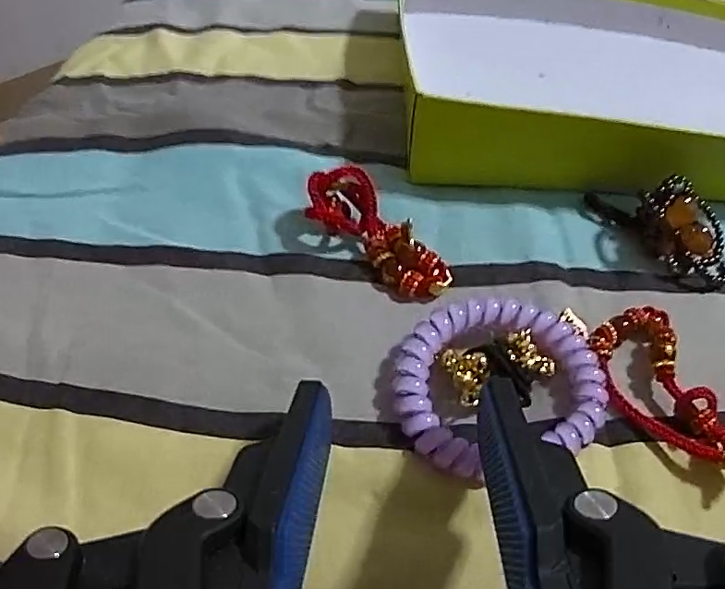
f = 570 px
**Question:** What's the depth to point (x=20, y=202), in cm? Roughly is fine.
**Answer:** 18 cm.

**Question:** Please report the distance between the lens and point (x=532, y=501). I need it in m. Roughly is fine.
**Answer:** 0.08 m.

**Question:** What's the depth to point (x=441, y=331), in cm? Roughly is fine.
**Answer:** 14 cm.

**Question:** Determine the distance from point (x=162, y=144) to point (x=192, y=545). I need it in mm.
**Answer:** 163 mm.

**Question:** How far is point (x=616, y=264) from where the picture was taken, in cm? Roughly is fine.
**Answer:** 17 cm.

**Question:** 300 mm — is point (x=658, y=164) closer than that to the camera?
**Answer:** Yes.

